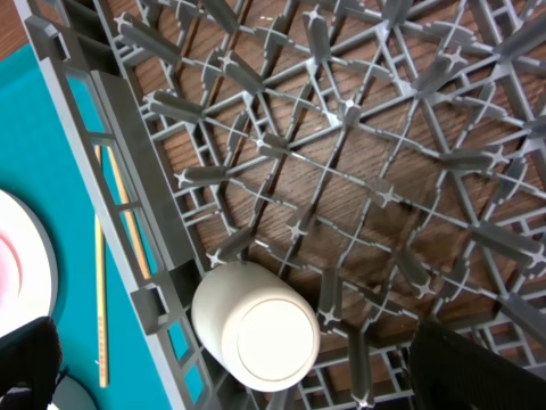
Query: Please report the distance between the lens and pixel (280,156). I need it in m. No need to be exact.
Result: 0.29 m from the camera.
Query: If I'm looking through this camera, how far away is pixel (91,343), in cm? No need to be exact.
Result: Somewhere near 35 cm.
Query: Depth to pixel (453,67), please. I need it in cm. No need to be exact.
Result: 25 cm, roughly.
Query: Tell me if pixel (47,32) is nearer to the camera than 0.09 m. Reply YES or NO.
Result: NO
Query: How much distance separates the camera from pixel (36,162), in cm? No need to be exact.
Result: Somewhere near 34 cm.
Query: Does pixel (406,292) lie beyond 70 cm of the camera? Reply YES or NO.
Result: NO
